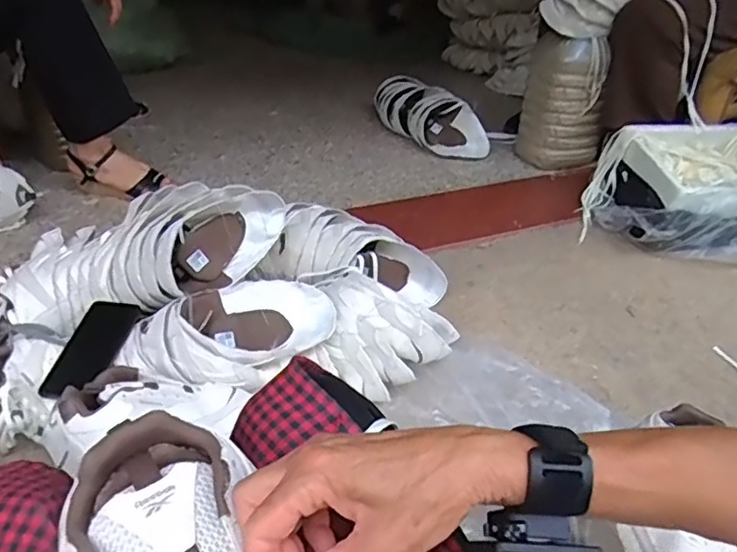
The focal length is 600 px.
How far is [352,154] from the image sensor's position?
1.566 metres

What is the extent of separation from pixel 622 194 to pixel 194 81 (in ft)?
4.621

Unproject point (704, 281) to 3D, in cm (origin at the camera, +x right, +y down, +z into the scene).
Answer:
(69.5, 1.2, 124.5)

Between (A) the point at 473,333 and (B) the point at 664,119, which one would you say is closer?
(A) the point at 473,333

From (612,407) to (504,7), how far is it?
1.499m

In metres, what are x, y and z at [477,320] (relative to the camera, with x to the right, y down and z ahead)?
(0.202, 0.082, 1.111)

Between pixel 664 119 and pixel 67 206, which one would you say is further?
pixel 664 119

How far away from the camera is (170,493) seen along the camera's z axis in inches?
13.15

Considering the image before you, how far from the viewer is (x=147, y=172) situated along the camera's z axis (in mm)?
1299

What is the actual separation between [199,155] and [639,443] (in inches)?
53.53

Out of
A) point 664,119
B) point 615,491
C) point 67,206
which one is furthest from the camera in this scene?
point 664,119

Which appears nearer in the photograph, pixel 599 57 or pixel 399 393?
pixel 399 393

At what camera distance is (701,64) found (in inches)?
53.37

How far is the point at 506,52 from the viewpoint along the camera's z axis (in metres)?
2.001

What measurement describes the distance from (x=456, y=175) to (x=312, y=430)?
118.2cm

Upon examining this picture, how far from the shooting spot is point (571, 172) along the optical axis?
153.6 cm

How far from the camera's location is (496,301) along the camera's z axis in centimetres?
115.6

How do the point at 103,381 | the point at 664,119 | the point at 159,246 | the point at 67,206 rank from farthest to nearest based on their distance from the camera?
1. the point at 664,119
2. the point at 67,206
3. the point at 159,246
4. the point at 103,381

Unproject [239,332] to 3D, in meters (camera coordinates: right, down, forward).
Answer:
(-0.186, 0.081, 0.867)

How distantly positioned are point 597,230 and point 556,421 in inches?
23.05

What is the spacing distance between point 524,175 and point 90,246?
1.027 metres

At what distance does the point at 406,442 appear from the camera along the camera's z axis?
0.311 metres

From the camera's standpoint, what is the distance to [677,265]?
1.277 metres
